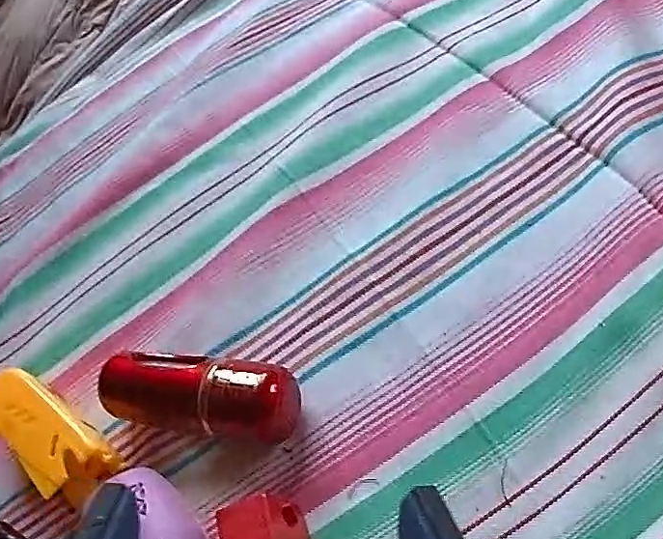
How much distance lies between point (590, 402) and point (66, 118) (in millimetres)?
334

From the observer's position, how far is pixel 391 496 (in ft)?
0.541

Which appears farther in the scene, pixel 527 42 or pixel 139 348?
pixel 527 42

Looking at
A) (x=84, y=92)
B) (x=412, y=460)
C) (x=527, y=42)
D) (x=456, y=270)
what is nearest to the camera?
(x=412, y=460)

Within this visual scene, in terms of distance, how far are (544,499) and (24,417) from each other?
0.179 m

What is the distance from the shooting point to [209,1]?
36.8 cm

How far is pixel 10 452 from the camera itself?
0.707 feet

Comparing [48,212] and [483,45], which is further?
[48,212]

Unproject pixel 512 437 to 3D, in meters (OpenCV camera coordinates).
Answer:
(0.054, 0.048, 0.165)

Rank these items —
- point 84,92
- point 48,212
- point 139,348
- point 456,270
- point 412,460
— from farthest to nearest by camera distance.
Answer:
point 84,92, point 48,212, point 139,348, point 456,270, point 412,460

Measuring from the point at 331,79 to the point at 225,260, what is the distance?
10.8 centimetres

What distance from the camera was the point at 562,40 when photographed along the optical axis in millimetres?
252

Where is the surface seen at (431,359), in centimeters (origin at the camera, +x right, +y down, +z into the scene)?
(3.2, 2.8, 18.7)

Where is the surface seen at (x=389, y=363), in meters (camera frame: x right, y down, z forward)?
(0.019, 0.030, 0.190)

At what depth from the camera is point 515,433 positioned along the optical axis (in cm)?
16.5

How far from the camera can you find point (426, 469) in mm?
167

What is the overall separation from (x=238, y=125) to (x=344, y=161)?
0.219ft

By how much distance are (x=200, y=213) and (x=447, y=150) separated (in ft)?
0.357

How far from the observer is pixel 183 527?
157 millimetres

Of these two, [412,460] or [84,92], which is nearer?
[412,460]

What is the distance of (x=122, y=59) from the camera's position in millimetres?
375

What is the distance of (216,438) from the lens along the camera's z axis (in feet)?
0.596

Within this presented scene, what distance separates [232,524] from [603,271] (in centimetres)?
14.1
